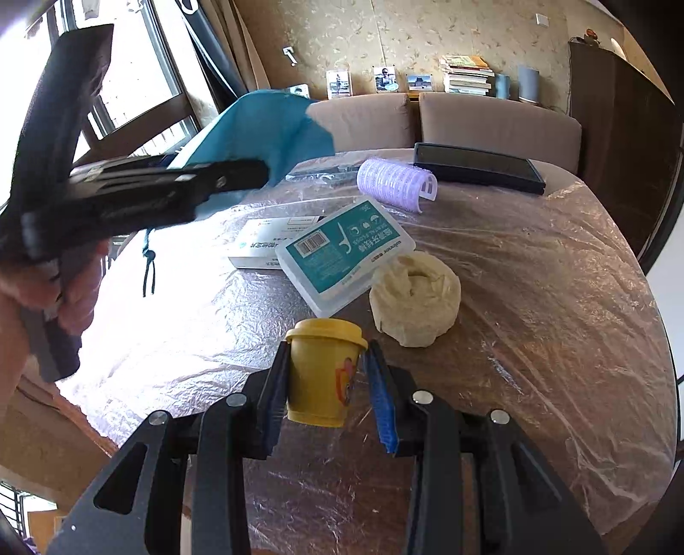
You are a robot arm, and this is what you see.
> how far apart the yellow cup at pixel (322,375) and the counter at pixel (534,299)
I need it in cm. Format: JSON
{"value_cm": 14.9}
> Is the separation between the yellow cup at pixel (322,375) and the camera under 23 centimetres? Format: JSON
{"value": true}
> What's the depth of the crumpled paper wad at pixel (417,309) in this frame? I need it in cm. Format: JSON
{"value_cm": 13.4}
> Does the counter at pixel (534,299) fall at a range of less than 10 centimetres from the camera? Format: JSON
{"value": false}
